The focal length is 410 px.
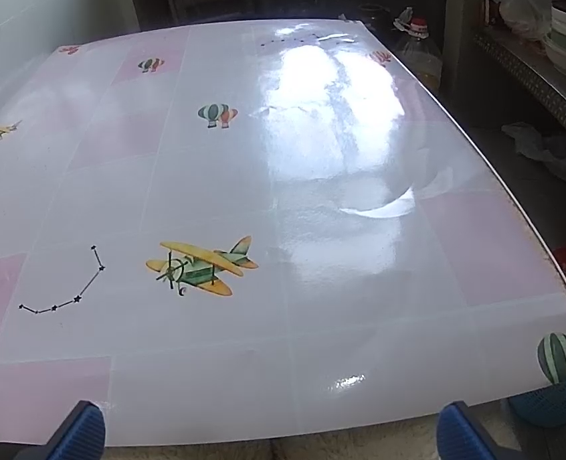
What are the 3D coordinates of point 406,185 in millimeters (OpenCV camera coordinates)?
(87, -33, 282)

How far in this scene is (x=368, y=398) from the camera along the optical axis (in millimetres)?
176

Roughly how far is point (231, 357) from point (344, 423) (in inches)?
2.59

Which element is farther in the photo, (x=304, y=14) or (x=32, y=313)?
(x=304, y=14)

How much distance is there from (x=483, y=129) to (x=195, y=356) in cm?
125.9

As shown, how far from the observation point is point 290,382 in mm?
185

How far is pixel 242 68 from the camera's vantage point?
1.514 ft

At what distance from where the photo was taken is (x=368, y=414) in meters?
0.171

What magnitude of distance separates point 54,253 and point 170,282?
0.106m

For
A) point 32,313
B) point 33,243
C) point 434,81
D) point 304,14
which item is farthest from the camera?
point 304,14

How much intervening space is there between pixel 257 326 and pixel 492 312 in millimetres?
128

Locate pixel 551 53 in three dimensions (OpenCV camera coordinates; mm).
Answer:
(600, -424, 725)

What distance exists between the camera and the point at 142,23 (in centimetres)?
122.0

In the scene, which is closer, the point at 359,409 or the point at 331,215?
the point at 359,409

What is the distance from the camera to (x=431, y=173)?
0.955ft

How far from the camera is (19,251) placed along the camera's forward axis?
10.85 inches

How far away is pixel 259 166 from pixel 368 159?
83mm

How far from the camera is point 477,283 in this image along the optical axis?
21.4cm

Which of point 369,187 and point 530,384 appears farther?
point 369,187

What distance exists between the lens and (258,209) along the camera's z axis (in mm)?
278

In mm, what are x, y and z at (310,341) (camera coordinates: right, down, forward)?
(14, 56, 201)

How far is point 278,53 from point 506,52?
0.673 m

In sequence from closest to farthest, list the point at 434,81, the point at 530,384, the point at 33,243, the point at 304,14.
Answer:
the point at 530,384
the point at 33,243
the point at 434,81
the point at 304,14
